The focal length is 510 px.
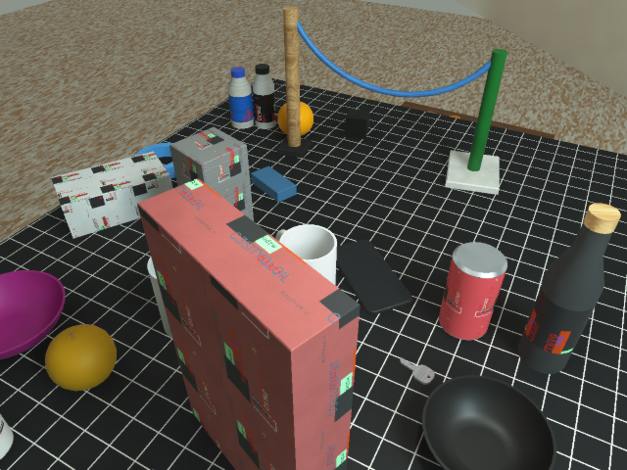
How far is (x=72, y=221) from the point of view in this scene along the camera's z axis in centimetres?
83.8

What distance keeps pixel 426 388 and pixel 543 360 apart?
0.148 metres

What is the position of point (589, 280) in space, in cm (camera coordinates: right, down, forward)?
(29.6, 4.9, 55.3)

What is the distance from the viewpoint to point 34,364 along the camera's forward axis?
2.158 feet

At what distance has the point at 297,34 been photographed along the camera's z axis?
3.039ft

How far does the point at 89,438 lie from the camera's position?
1.902 feet

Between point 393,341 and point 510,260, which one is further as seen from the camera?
point 510,260

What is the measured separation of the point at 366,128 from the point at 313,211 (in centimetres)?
30.0

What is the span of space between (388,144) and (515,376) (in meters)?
0.598

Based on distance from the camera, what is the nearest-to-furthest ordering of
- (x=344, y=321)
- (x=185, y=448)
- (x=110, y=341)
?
(x=344, y=321)
(x=185, y=448)
(x=110, y=341)

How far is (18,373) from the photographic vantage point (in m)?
0.647

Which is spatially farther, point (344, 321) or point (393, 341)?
point (393, 341)

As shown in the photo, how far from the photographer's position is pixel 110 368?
616 millimetres

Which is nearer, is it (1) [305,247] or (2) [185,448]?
(2) [185,448]

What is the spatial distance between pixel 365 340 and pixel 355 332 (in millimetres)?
358

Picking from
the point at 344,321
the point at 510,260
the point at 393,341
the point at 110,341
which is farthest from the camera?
the point at 510,260

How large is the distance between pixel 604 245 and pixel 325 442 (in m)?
0.356

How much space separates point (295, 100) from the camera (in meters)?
1.000

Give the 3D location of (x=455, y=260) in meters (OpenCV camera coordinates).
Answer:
(0.174, 0.032, 0.633)

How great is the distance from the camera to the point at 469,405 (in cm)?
59.6

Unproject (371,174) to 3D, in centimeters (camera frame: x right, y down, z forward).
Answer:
(11.4, -11.8, 100.8)

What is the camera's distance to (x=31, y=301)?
0.730 metres

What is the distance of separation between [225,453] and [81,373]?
0.190 m
